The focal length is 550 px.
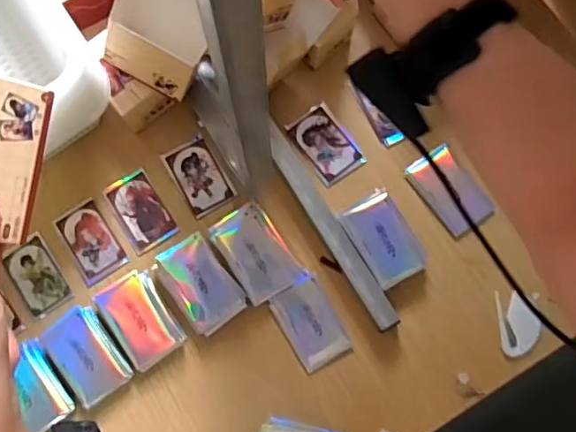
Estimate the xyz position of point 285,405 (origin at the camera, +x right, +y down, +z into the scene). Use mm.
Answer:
(-3, 217, 628)

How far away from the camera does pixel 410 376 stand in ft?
2.09

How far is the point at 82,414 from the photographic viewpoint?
0.62 metres

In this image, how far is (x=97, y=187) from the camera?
67.0 centimetres

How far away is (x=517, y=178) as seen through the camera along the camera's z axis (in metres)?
0.35

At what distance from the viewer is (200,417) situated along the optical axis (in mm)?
627

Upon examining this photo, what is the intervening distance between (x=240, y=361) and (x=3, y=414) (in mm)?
350

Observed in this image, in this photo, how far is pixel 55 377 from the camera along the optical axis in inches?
24.27

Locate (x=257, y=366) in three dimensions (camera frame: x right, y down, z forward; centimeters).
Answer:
(-3.6, 17.4, 63.5)

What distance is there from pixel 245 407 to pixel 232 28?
48.5 cm

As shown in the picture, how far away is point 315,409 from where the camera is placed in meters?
0.63

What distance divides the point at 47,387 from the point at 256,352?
0.24 meters

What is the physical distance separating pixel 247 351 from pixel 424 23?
0.42 metres

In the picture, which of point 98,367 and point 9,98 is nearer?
point 9,98

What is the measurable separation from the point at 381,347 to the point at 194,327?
0.22 m

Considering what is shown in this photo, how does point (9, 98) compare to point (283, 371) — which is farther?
point (283, 371)

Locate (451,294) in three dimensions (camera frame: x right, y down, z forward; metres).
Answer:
(0.190, 0.091, 0.655)

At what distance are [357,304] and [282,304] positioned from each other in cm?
8.7

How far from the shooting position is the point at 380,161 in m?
0.68

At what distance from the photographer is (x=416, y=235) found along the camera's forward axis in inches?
25.52

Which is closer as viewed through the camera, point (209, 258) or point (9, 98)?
point (9, 98)
